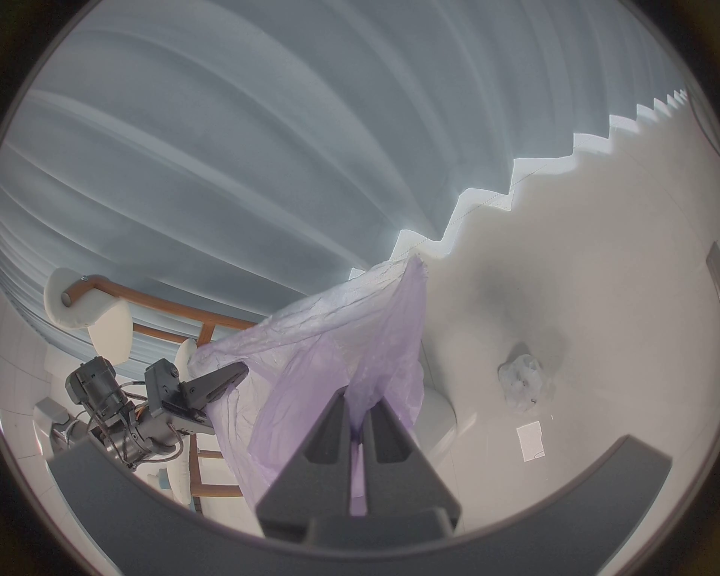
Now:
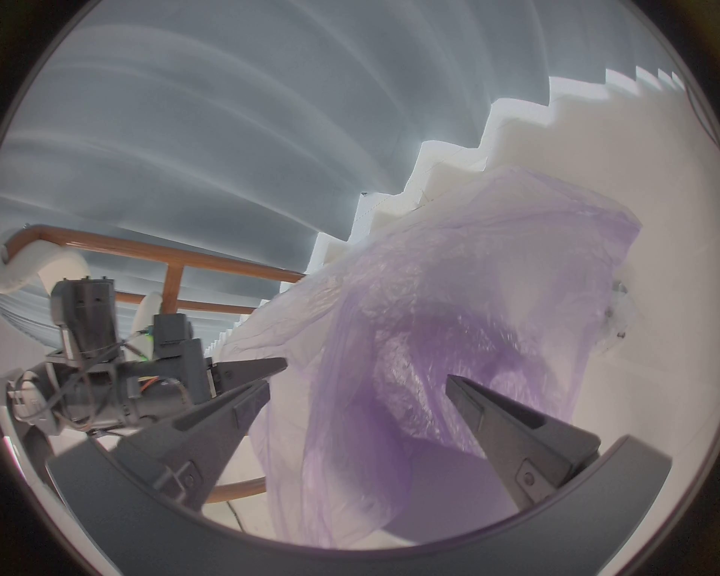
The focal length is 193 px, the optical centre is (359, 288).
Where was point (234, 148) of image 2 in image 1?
[255, 243]
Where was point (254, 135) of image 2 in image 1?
[269, 234]
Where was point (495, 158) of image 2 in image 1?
[455, 246]
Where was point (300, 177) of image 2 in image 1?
[303, 262]
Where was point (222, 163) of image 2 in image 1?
[246, 252]
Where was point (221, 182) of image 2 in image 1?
[244, 265]
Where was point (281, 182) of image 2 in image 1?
[288, 266]
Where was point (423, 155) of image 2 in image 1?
[401, 240]
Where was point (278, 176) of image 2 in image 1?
[286, 262]
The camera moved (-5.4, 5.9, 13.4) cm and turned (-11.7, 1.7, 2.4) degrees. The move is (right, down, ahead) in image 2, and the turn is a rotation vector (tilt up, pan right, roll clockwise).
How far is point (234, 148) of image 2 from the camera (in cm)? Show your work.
Same point in image 1: (255, 243)
Lens distortion: too large to triangulate
Depth ≈ 24.6 cm
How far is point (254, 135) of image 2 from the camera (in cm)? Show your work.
Same point in image 1: (269, 234)
Lens distortion: too large to triangulate
Depth ≈ 24.8 cm
